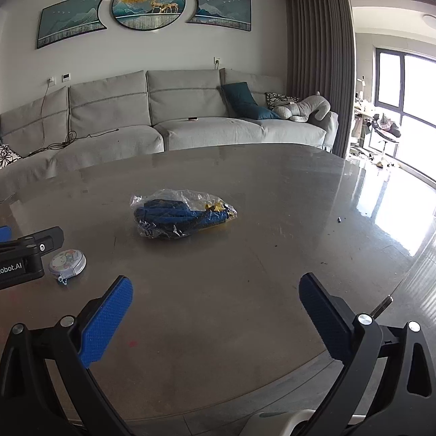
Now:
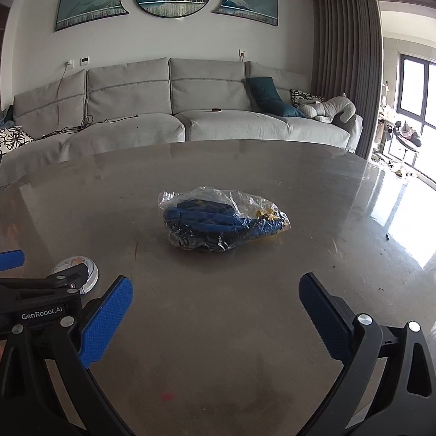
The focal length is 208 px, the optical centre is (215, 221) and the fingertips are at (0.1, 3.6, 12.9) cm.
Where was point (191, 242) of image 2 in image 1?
[154, 232]
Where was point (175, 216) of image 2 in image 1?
[141, 213]
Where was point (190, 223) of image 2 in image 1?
[152, 217]
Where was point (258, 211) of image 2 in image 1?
[205, 205]
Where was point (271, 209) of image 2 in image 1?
[217, 202]
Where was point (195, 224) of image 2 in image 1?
[156, 217]
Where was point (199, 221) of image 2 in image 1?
[158, 215]
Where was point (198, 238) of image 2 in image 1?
[159, 229]
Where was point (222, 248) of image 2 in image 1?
[178, 235]
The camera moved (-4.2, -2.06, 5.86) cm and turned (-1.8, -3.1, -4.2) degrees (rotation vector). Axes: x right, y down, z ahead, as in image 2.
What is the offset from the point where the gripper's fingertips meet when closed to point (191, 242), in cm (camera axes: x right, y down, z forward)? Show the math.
Same point in image 1: (154, 232)
Lens distortion: too large to triangulate
Depth by eye ≈ 21.1 cm
Right of the camera = (x − centre x) × depth ÷ focal length = (191 − 215) × 21.1 ÷ 208 = -2.4 cm
Down from the camera = (y − centre y) × depth ÷ focal length = (242 − 221) × 21.1 ÷ 208 = 2.1 cm
From the fingertips = (right, down, depth) − fingertips = (-2.4, 2.1, 21.1) − (0.1, 3.6, 12.9) = (-2.5, -1.5, 8.2) cm
Between the fingers? no
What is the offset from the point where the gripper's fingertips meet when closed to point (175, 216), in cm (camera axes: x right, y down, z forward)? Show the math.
Same point in image 1: (141, 213)
Lens distortion: too large to triangulate
Depth by eye ≈ 21.8 cm
Right of the camera = (x − centre x) × depth ÷ focal length = (175 − 215) × 21.8 ÷ 208 = -4.2 cm
Down from the camera = (y − centre y) × depth ÷ focal length = (216 − 221) × 21.8 ÷ 208 = -0.5 cm
From the fingertips = (right, down, depth) − fingertips = (-4.2, -0.5, 21.8) − (0.1, 3.6, 12.9) = (-4.3, -4.1, 8.9) cm
Between the fingers? no
